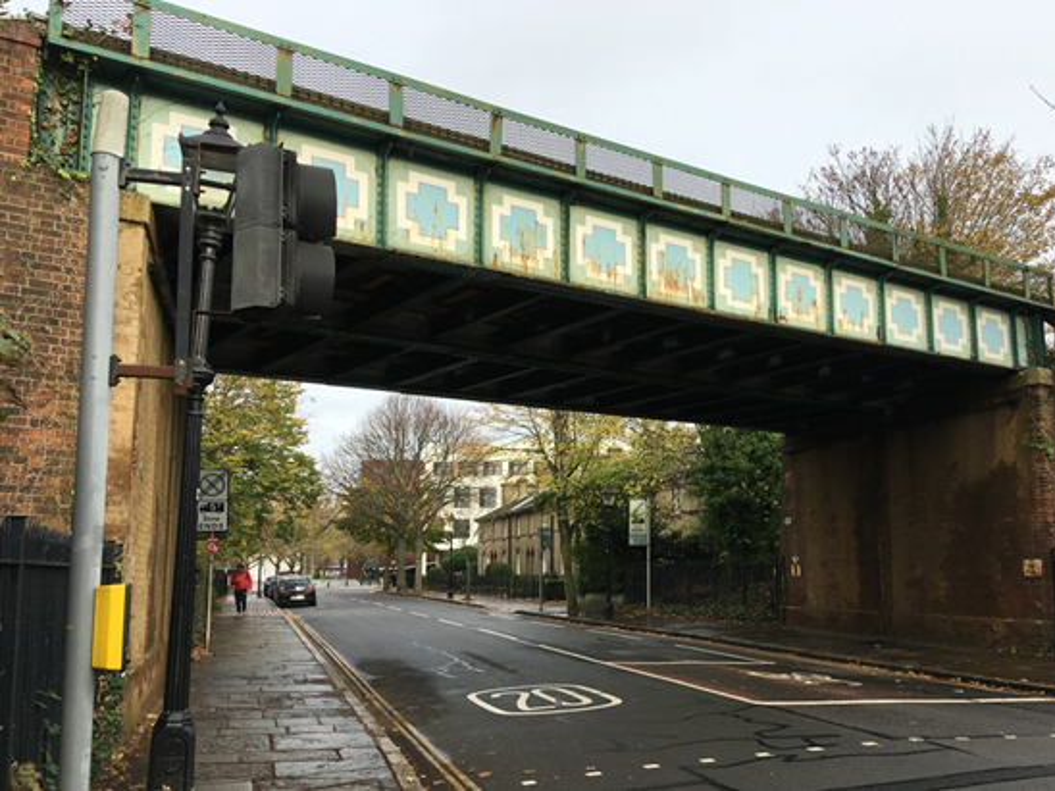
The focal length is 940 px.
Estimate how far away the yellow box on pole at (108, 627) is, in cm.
388.7
